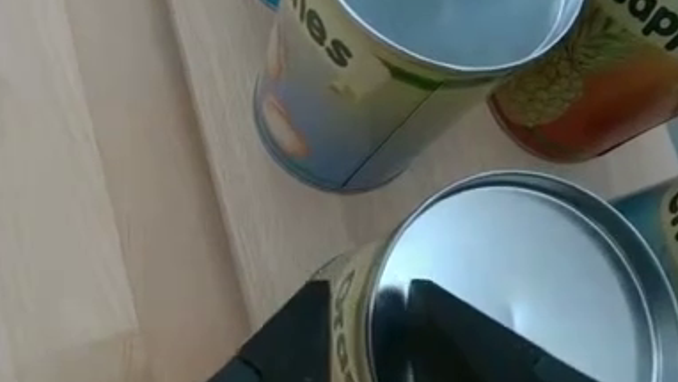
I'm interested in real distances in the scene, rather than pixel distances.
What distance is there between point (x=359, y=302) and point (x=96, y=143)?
17.5 cm

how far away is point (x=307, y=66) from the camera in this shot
14.7 cm

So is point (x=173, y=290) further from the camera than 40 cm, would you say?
Nope

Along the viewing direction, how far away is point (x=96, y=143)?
23.9 cm

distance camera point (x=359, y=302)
10.6 cm

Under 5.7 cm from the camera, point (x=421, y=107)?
Nope

